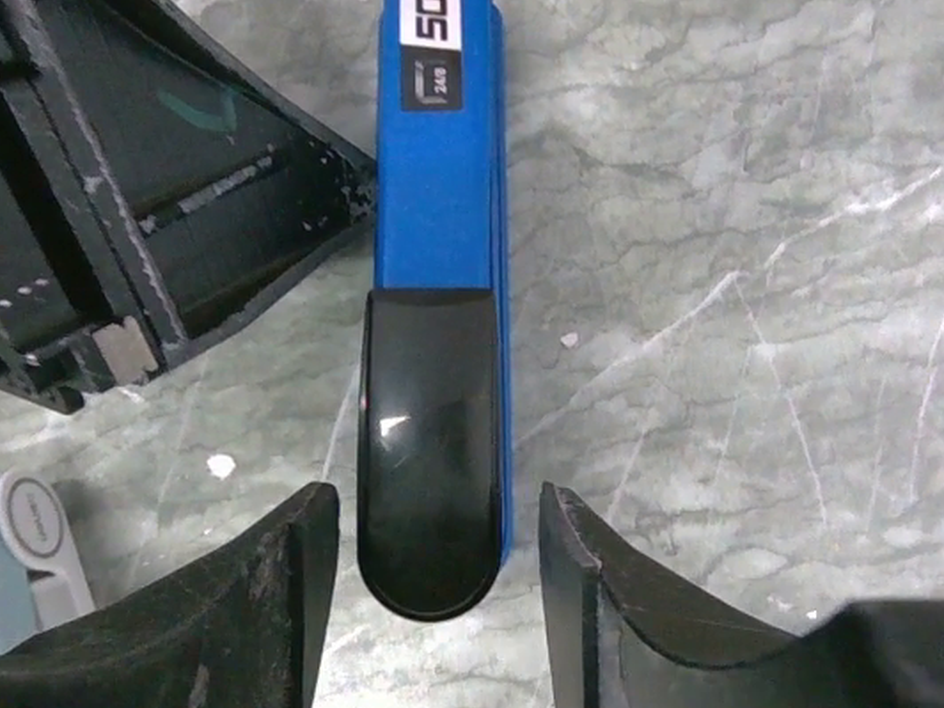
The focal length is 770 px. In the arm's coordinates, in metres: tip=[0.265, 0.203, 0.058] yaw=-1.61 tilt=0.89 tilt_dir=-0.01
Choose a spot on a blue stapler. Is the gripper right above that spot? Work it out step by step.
Blue stapler: pixel (435, 357)
Going straight down, the gripper lands at: (438, 508)
Offset right in the picture ~ 0.000 m
Offset up in the picture ~ 0.028 m
Picture right, in the arm's axes = (cos(yaw), sin(yaw)) = (cos(-1.61), sin(-1.61)) = (-0.039, -0.999)
Picture up, in the arm's axes = (-sin(yaw), cos(yaw)) = (0.999, -0.039)
Move = offset right * picture right + offset up * picture up = 0.000 * (-0.039, -0.999) + 0.028 * (0.999, -0.039) = (0.028, -0.001) m
Target = tip + move = (0.265, 0.203) + (0.028, -0.001) = (0.293, 0.202) m
Length of the move = sqrt(0.028**2 + (-0.001)**2) = 0.028 m
Lined up (within 0.02 m)? 0.028 >= 0.02, so no
